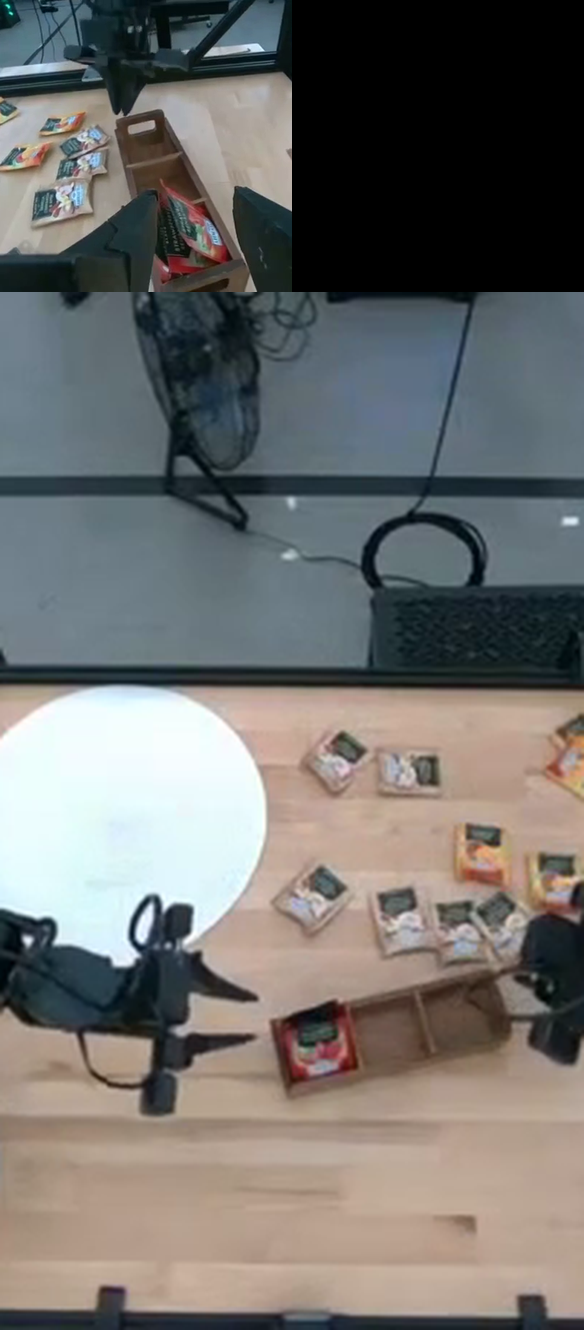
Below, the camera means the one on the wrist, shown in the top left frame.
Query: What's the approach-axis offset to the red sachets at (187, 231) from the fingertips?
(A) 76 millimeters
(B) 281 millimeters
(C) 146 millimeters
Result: (A)
